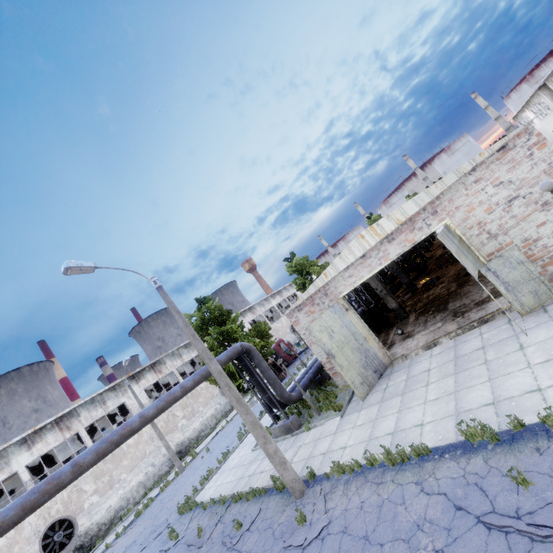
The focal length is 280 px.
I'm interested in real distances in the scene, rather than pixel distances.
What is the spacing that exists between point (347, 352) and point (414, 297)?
11704mm

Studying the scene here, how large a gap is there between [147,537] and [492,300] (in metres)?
21.1

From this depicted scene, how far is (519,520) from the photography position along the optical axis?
14.5 feet

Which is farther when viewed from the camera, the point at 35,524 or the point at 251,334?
the point at 35,524

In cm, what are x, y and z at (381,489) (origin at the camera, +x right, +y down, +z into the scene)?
(263, 534, 693)

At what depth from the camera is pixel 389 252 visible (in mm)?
12070

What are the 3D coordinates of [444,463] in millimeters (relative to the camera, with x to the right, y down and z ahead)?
(3856, 4292, 6344)

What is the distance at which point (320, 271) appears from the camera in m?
28.6

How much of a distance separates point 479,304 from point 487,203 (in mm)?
4780

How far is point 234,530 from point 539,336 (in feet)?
38.6

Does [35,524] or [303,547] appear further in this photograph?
[35,524]

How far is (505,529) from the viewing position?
14.6 feet

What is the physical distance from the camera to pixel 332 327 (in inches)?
499

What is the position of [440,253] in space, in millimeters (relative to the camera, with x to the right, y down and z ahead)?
(18247, -2552, 30812)

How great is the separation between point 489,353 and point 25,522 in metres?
30.3

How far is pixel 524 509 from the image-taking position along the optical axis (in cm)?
453

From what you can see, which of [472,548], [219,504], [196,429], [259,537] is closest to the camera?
[472,548]

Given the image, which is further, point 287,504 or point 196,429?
point 196,429

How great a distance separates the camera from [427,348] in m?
12.1

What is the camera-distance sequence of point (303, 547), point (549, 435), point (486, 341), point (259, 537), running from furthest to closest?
point (486, 341) > point (259, 537) > point (303, 547) > point (549, 435)

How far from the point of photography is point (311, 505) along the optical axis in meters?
8.15

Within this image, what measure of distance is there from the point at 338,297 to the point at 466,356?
578 centimetres

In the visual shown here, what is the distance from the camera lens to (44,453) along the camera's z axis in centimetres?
2186
